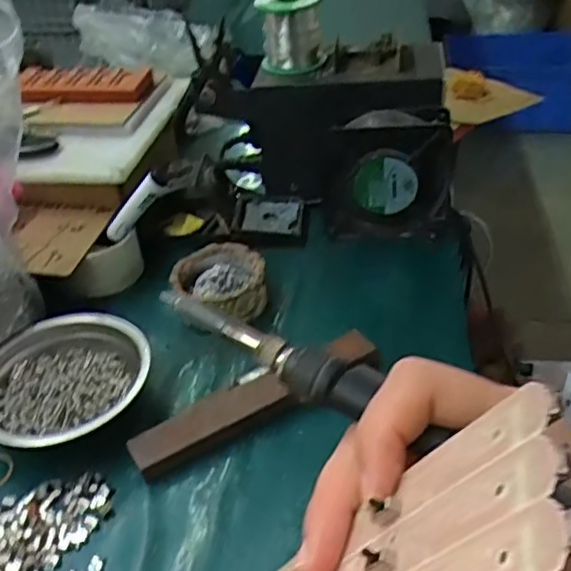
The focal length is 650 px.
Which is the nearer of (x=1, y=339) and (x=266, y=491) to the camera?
(x=266, y=491)

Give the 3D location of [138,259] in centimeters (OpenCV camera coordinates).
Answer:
(-14.6, -2.6, 64.7)

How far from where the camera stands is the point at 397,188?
0.64m

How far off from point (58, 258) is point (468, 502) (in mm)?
515

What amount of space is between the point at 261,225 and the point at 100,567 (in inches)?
15.40

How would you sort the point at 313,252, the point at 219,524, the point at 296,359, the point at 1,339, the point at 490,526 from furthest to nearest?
the point at 313,252, the point at 1,339, the point at 219,524, the point at 296,359, the point at 490,526

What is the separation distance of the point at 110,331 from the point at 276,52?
363 millimetres

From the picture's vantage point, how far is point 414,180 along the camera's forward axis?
0.64 meters

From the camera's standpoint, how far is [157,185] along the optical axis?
589 millimetres

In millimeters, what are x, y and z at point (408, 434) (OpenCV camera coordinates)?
(37, 45, 200)

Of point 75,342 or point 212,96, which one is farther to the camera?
point 212,96

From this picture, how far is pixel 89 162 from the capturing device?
65.4 centimetres

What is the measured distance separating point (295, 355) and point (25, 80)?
68.2cm

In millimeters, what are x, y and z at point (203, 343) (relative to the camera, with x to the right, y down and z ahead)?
(-71, 50, 565)

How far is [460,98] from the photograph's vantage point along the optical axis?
37.47 inches

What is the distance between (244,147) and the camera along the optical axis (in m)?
0.80

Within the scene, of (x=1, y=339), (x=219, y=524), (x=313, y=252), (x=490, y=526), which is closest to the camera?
(x=490, y=526)

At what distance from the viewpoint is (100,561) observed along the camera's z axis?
0.40 meters

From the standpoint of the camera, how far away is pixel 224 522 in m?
0.42

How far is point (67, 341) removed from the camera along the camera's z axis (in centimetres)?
53.5

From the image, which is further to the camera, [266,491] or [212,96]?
[212,96]

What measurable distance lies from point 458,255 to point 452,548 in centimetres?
56.4

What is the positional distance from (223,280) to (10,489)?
240mm
